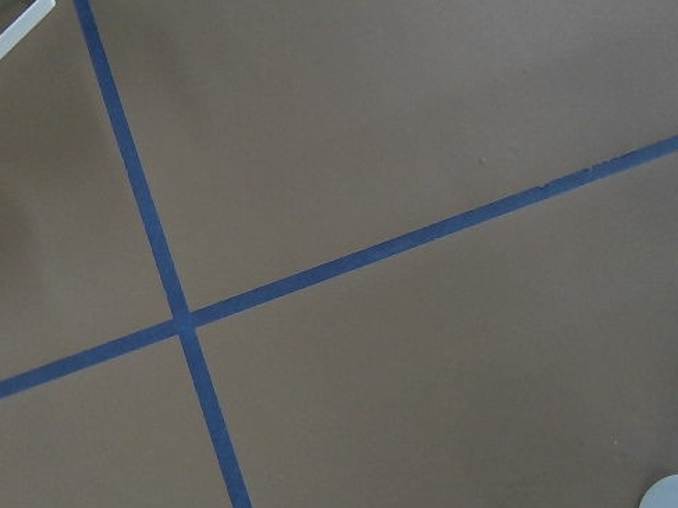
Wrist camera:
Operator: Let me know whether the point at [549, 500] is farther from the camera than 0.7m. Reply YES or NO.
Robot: NO.
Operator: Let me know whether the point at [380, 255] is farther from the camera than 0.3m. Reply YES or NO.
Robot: YES.
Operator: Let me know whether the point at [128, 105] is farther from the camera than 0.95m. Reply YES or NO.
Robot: NO.
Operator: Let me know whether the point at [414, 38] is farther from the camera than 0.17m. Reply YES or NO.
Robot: YES.
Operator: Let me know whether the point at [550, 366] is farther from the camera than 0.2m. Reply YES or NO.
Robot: YES.
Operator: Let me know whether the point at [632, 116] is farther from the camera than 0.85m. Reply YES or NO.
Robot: NO.
